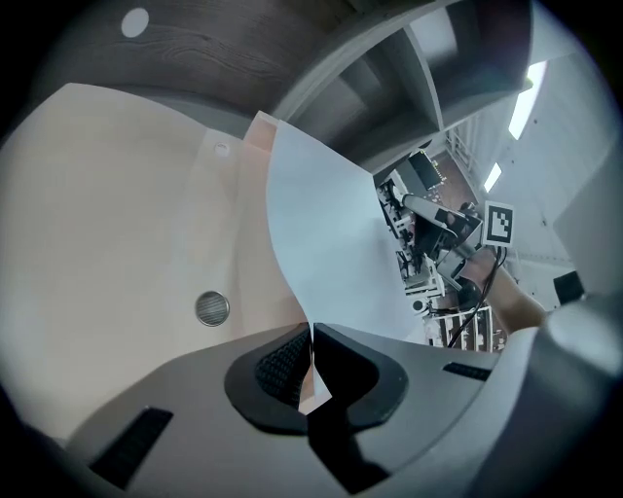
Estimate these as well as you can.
Give me the depth of the round snap seen at (212, 308). In millimetres, please.
103 mm
From the camera, how far is pixel (355, 347), in millimetres?
68 mm
Check whether the distance from the camera to pixel (280, 283) is below 200 mm. True or false?
true
